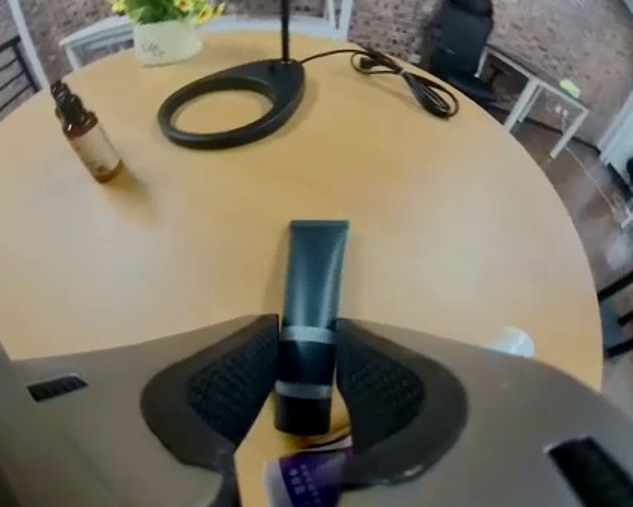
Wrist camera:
The range from the camera to pixel (351, 258) is 152 mm.
The distance from the camera to the dark tube located at (317, 270) is 125 mm.
The distance between the lens and pixel (344, 166) is 191 mm.
As the crow flies, the dark tube located at (317, 270) to pixel (183, 361) is 77 mm.
Measured point to point, pixel (246, 328) and pixel (333, 147) are 176 mm apart.
The distance between the lens and pixel (290, 346) is 119 mm.
In this image, the depth of pixel (333, 147) is roughly 202 mm.
The camera is separated from pixel (183, 361) by 68 mm.
